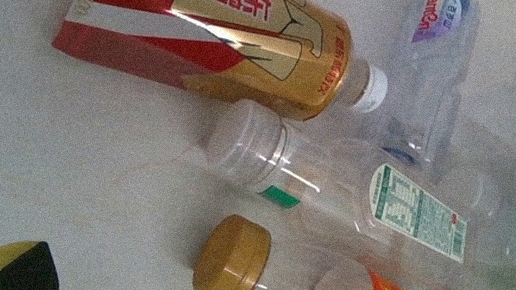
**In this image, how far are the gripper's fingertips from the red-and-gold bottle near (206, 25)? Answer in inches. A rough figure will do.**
about 5 in

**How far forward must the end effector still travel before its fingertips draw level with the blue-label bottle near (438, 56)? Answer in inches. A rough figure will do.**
about 9 in

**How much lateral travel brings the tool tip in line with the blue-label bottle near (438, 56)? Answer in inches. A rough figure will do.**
right by 4 in

